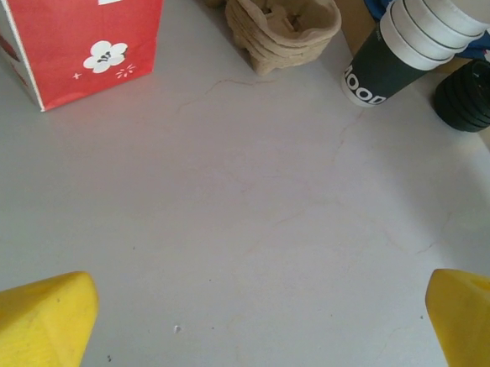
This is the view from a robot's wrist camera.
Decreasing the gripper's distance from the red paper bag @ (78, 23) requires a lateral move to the left.
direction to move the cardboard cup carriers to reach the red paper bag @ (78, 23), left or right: left
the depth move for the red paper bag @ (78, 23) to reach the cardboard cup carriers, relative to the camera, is farther
